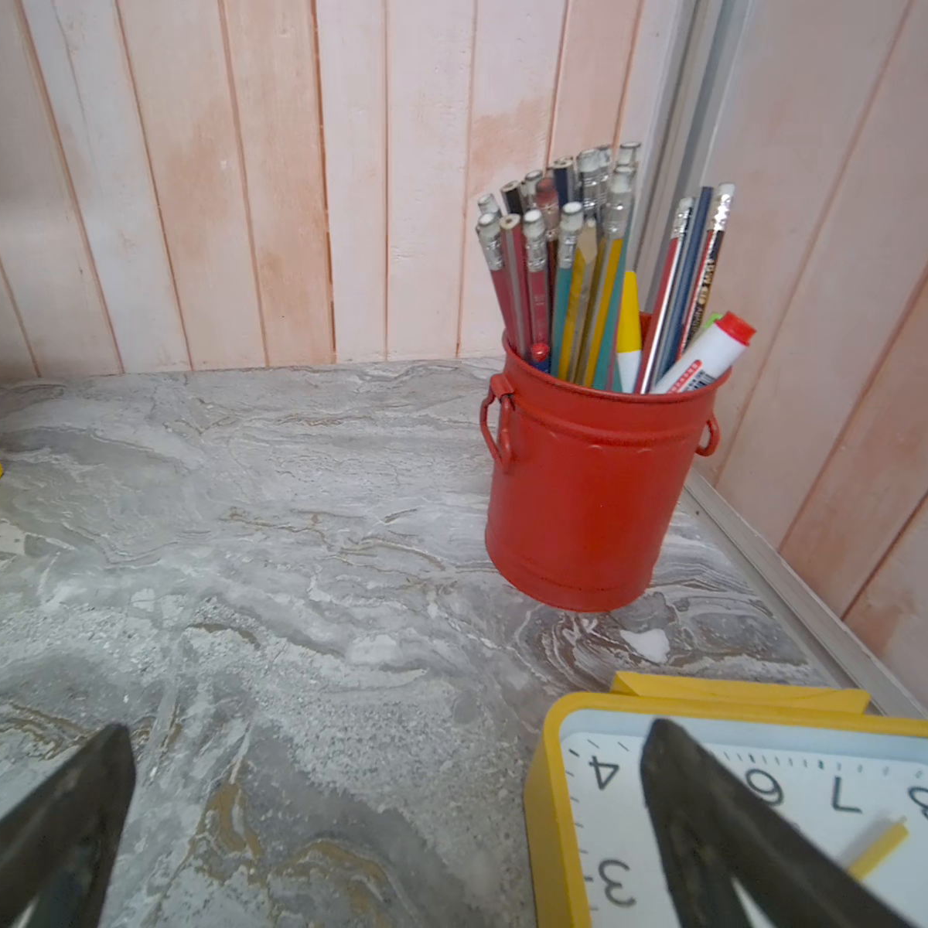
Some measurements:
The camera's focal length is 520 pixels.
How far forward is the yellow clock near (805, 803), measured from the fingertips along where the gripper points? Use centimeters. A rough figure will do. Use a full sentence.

For the fingertips to be even with the yellow clock near (805, 803), the arm must advance 4 centimeters.

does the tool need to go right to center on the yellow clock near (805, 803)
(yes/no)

yes

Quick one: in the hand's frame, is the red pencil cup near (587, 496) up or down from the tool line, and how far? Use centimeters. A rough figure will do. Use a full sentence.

For the arm to point straight at the red pencil cup near (587, 496), its up/down shift in the gripper frame is 3 centimeters down.

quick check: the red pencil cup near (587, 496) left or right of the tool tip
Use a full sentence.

Relative to my fingers, the red pencil cup near (587, 496) is on my right.

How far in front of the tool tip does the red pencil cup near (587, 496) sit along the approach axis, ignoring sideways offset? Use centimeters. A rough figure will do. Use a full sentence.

The forward offset of the red pencil cup near (587, 496) from the gripper's fingertips along the gripper's pointing direction is 14 centimeters.

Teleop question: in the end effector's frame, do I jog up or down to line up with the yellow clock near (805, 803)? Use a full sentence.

In gripper coordinates, pointing straight at the yellow clock near (805, 803) requires the gripper to move down.

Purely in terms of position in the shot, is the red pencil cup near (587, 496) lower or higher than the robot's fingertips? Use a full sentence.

In the shot, the red pencil cup near (587, 496) appears higher than the robot's fingertips.

